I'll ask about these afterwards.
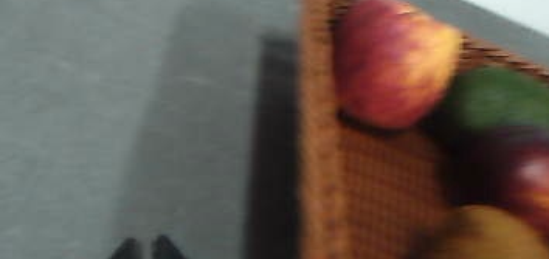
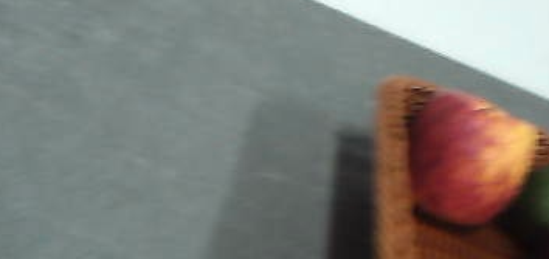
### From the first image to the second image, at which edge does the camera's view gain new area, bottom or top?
top

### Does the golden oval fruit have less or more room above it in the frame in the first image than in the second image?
less

